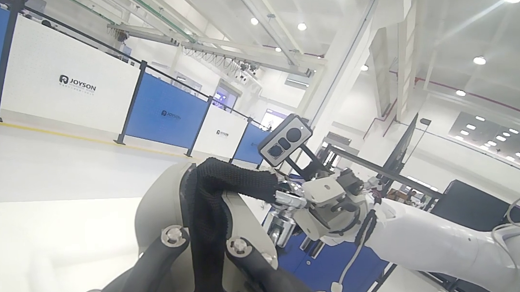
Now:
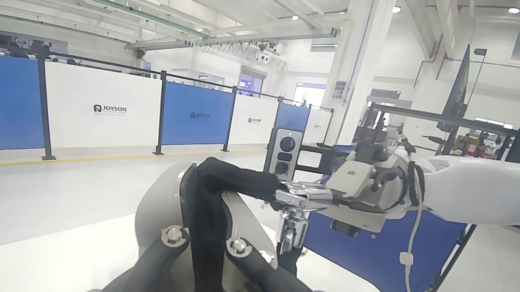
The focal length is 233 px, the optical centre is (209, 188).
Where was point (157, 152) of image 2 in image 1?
[119, 141]
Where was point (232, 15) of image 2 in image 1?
[222, 29]
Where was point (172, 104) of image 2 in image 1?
[145, 97]
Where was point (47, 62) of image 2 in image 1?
[19, 16]
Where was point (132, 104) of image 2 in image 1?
[102, 84]
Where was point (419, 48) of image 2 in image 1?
[375, 106]
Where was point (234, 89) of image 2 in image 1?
[209, 98]
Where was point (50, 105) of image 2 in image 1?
[11, 63]
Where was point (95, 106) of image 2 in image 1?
[62, 76]
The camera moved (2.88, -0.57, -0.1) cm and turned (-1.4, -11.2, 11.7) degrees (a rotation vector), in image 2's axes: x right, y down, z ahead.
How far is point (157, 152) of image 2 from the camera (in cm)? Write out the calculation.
Match in image 1: (119, 141)
Lens distortion: small
Without the rotation = (119, 141) rotated by (1.4, 11.2, -11.7) degrees = (160, 152)
Shift in x = 160 - 157 = 3 px, too small to triangulate
Depth ≈ 369.4 cm
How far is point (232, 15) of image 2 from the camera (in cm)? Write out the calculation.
Match in image 1: (222, 29)
Lens distortion: too large to triangulate
Depth ≈ 669.2 cm
